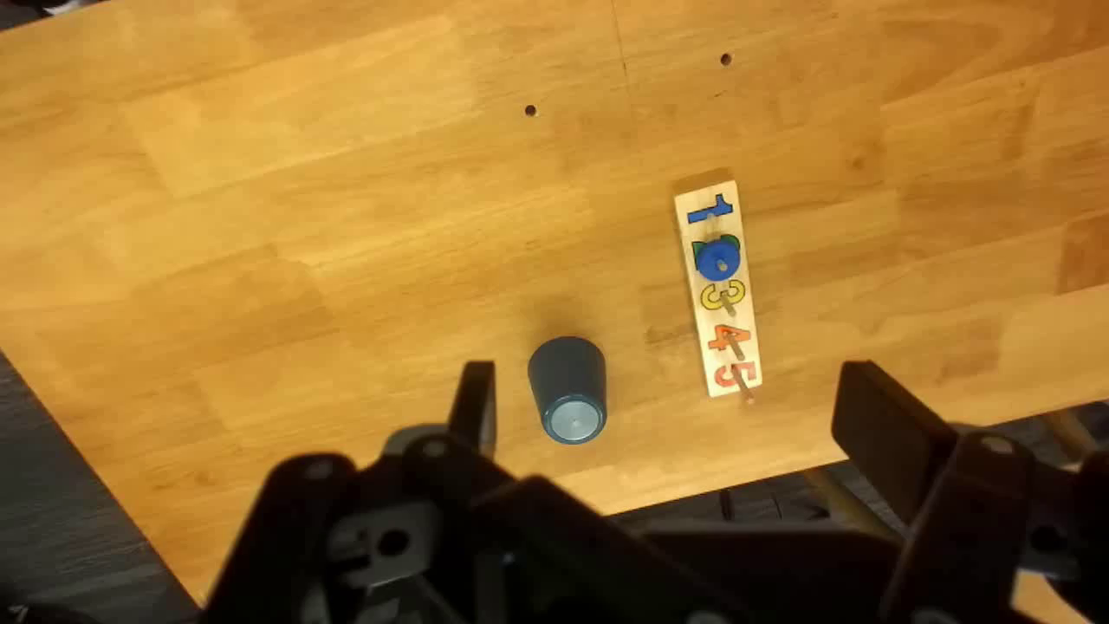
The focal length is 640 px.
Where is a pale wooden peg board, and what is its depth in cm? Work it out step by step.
Pixel: (718, 355)
Edges: (691, 296), (750, 288)
Size in pixels = sqrt((750 - 691)^2 + (296 - 288)^2) = 60 px
Real size: about 5.7 cm
Depth = focal length * real size / size in pixels = 640 * 5.7 / 60 = 60.8 cm
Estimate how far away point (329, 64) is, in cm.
50.2
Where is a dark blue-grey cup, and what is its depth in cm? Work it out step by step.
Pixel: (567, 381)
Edges: (564, 336), (572, 445)
Size in pixels = sqrt((572 - 564)^2 + (445 - 336)^2) = 109 px
Real size: about 10.5 cm
Depth = focal length * real size / size in pixels = 640 * 10.5 / 109 = 61.7 cm
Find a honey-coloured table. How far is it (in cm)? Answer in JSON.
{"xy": [346, 217], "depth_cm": 55.8}
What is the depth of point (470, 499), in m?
0.10
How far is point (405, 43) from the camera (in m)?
0.50
